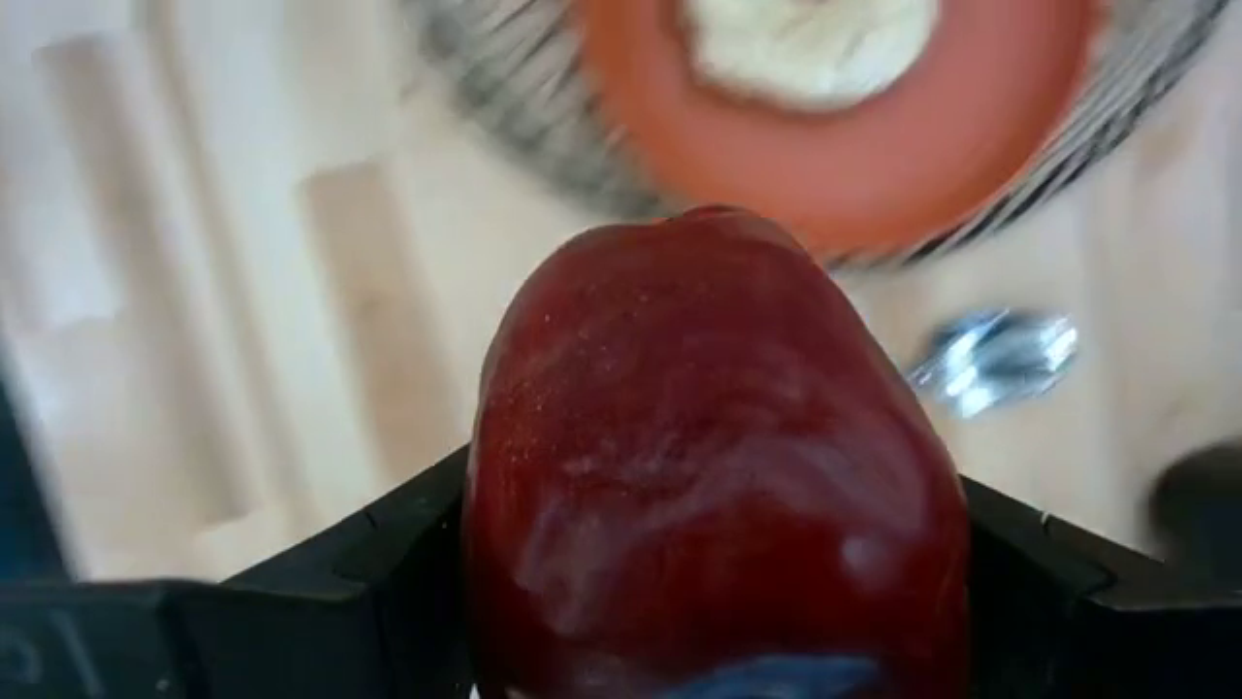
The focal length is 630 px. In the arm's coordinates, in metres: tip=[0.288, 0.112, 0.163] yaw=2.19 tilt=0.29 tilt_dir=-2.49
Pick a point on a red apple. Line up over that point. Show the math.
Red apple: at (719, 447)
Going straight down, the gripper lands at: (688, 459)
Offset right in the image ≈ -0.001 m
Offset up in the image ≈ 0.012 m
Image right, in the arm's axes = (cos(yaw), sin(yaw)) = (cos(2.19), sin(2.19)) = (-0.580, 0.814)
Image up, in the arm's axes = (-sin(yaw), cos(yaw)) = (-0.814, -0.580)
Move = offset right × image right + offset up × image up = -0.001 × (-0.580, 0.814) + 0.012 × (-0.814, -0.580) = (-0.009, -0.008) m
Target = tip + move = (0.288, 0.112) + (-0.009, -0.008) = (0.279, 0.104) m
Length of the move = √((-0.009)² + (-0.008)²) = 0.012 m
Lined up before moving (within 0.02 m)? 0.012 < 0.02, so yes
